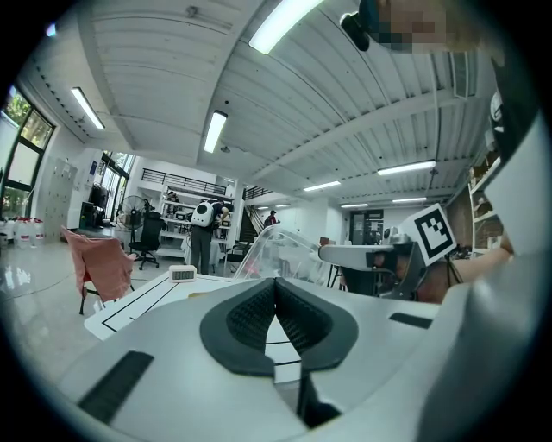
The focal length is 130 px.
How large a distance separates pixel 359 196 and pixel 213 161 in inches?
204.72

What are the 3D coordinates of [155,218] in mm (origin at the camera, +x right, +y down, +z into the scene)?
(-2479, 20, 2144)

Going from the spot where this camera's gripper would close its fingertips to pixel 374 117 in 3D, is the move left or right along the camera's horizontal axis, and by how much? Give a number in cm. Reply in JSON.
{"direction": "right", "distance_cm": 140.6}

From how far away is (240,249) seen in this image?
2.42 m

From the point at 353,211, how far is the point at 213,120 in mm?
5244

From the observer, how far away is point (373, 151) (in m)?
2.13

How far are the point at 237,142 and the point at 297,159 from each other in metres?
1.43

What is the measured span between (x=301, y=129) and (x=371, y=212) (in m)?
4.22

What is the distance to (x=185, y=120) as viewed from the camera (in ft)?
5.73

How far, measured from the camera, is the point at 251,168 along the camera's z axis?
3.73 m

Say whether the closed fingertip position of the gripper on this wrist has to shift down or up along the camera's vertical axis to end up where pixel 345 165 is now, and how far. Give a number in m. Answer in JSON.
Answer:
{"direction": "up", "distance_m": 1.368}

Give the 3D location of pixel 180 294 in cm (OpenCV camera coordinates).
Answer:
(-38.9, 31.8, 42.1)

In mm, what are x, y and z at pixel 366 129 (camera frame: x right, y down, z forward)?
(1405, -1359, 1533)

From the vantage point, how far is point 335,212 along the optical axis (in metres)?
4.55

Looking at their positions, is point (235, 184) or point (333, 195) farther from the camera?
point (333, 195)

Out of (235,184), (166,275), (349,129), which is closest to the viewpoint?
(166,275)

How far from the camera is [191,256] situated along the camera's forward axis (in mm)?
2036

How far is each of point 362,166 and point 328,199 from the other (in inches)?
73.38

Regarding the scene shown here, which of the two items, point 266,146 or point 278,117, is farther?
point 266,146

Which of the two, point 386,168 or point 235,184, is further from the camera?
point 235,184

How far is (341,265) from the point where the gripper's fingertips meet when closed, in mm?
104

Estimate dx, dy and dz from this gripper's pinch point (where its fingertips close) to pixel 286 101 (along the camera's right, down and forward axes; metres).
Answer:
(0.158, -1.696, 1.355)

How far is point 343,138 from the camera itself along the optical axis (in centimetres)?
201.3

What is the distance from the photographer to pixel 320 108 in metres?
1.50

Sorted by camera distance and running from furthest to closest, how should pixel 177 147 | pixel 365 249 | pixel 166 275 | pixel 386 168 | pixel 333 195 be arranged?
pixel 333 195, pixel 177 147, pixel 386 168, pixel 166 275, pixel 365 249

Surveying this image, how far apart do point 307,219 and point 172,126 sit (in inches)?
185.48

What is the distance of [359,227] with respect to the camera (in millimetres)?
4494
